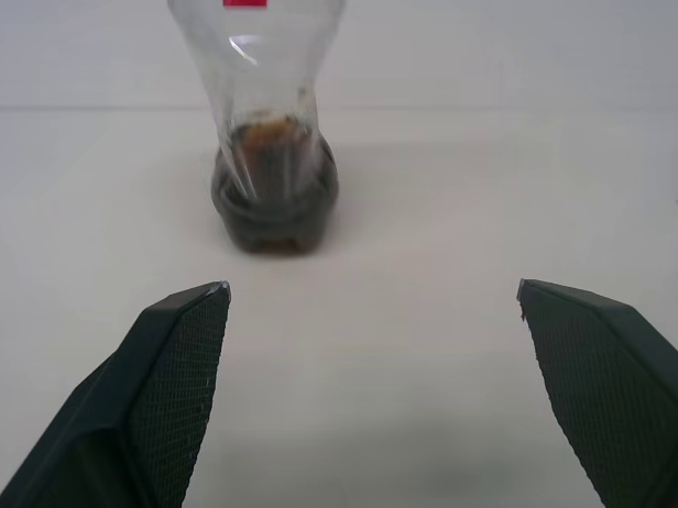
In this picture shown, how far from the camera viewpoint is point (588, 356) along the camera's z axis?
0.076 m

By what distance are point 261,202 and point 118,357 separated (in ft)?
0.374

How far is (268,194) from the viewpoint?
17.1 centimetres

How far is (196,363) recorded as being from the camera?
8.0cm

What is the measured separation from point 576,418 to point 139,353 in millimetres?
77

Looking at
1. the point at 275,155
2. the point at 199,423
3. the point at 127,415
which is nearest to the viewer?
the point at 127,415

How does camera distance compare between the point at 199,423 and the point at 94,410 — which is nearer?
the point at 94,410

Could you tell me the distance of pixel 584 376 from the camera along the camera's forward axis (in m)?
0.077

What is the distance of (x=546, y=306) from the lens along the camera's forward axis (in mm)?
89

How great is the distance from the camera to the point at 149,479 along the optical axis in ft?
0.203

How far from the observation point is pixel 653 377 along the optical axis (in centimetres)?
6.2

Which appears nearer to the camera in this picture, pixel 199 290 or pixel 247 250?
pixel 199 290

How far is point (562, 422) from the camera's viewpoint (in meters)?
0.084

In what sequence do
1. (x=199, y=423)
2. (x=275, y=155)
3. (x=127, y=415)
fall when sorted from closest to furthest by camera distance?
1. (x=127, y=415)
2. (x=199, y=423)
3. (x=275, y=155)

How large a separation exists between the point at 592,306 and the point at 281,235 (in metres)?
0.129

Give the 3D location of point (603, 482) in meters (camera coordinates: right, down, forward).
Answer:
(0.044, 0.038, 0.071)

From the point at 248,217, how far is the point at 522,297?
0.113 meters

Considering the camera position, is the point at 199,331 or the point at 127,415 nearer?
the point at 127,415

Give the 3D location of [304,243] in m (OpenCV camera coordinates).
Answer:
(-0.015, -0.005, 0.189)

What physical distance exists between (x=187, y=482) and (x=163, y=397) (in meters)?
0.018

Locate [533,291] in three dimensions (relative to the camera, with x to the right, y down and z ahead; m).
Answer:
(0.042, 0.008, 0.094)

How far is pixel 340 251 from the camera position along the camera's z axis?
0.190 m
